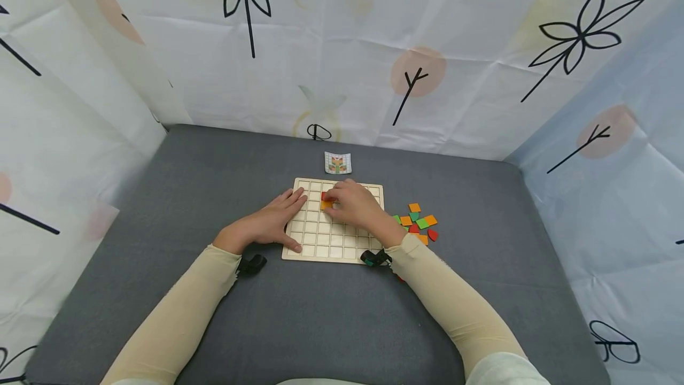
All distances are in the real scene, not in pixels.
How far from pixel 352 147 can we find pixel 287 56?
11.69 inches

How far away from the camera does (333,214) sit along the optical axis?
546 mm

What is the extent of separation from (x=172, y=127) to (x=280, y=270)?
52.7 cm

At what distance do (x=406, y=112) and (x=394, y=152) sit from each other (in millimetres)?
133

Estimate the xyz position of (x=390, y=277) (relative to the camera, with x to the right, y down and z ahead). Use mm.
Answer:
(97, 197, 522)

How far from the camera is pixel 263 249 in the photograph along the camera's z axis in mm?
511

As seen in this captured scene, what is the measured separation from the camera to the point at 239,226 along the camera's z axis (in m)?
0.432

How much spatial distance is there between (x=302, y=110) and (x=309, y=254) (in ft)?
1.286

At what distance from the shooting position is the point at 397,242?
1.490 feet

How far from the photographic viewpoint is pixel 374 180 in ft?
2.150

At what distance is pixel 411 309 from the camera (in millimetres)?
490

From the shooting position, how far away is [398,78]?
54.0cm

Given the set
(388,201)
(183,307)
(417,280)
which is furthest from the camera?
(388,201)

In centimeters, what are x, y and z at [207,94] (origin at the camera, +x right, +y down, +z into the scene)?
(-30.7, -24.4, 56.3)

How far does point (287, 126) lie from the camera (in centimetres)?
67.6

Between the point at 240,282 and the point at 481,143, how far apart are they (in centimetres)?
70.8

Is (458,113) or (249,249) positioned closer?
(249,249)

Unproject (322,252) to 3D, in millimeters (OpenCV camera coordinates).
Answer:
(-44, 143, 530)

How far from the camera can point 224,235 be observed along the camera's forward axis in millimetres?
428

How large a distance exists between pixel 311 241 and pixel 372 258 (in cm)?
14.0

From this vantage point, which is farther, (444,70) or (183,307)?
(444,70)

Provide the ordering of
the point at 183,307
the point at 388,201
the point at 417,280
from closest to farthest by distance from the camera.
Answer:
the point at 183,307 → the point at 417,280 → the point at 388,201
